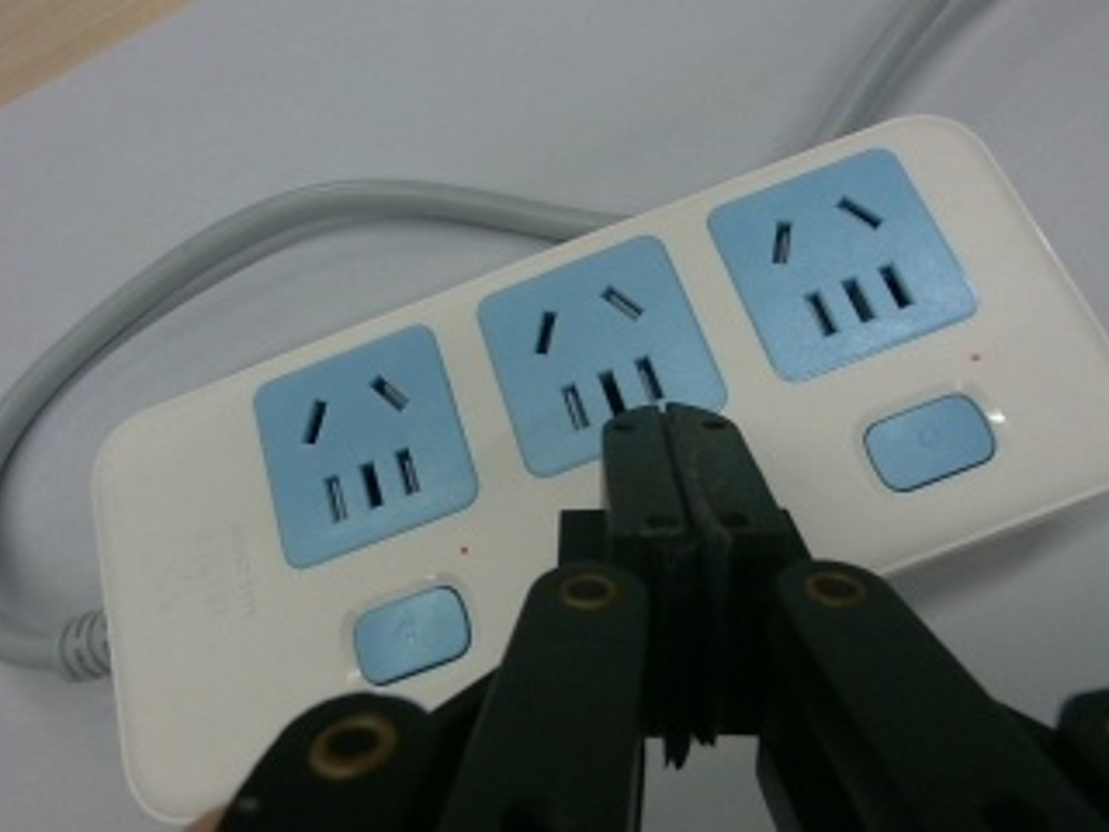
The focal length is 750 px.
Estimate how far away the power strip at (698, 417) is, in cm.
12.2
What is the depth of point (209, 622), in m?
0.121
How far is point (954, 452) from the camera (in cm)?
11.3
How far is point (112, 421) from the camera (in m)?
0.169
